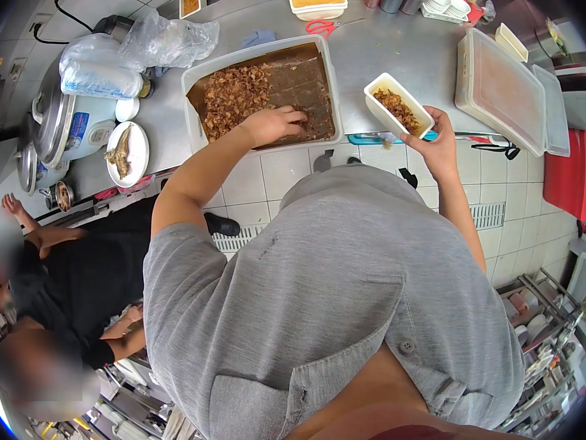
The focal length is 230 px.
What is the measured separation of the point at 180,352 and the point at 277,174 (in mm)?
1310

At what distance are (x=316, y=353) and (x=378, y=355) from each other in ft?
0.156

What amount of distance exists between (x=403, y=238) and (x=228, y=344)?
0.605 ft

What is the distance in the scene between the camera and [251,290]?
0.189m

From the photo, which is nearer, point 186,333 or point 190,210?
point 186,333

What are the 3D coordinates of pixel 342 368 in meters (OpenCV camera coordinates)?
(0.032, 0.095, 0.119)

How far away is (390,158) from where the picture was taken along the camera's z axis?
121.5cm

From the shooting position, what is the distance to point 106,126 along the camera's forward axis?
53.0cm

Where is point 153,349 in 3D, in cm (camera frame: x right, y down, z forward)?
(-12.3, 11.5, 14.7)

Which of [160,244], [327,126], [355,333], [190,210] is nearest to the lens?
[355,333]

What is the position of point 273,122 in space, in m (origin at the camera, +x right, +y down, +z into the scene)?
(-0.039, -0.203, 0.439)

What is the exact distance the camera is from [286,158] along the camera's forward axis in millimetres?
1336

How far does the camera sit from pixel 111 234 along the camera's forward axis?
2.312ft

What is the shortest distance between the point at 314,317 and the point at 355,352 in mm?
48

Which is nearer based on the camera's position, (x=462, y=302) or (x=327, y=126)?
(x=462, y=302)

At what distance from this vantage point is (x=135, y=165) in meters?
0.623

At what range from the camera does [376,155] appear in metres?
1.244

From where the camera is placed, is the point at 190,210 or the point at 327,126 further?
the point at 327,126

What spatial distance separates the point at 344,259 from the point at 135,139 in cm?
79.2

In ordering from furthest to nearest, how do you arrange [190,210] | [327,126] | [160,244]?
1. [327,126]
2. [190,210]
3. [160,244]

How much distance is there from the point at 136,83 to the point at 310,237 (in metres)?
0.675

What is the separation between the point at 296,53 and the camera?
0.437 meters

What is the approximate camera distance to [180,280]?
0.635 ft
